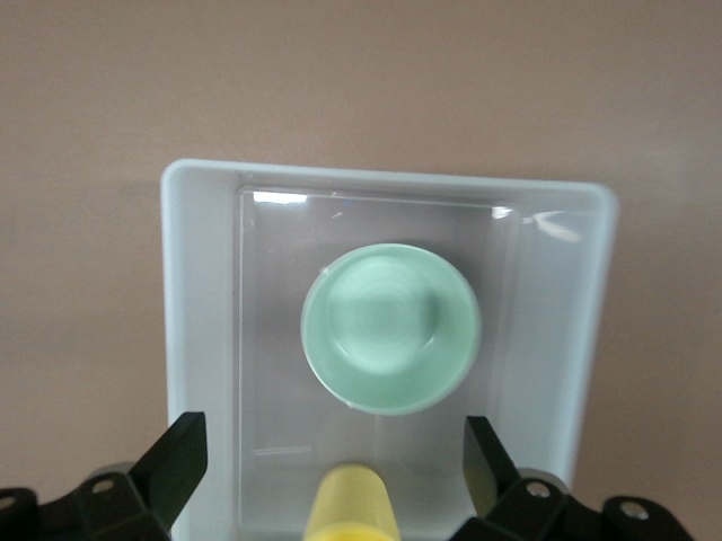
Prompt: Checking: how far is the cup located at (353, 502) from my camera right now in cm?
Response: 31.4 cm.

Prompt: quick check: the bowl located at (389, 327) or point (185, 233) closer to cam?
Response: Point (185, 233).

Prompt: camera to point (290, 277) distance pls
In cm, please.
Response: 33.9 cm.

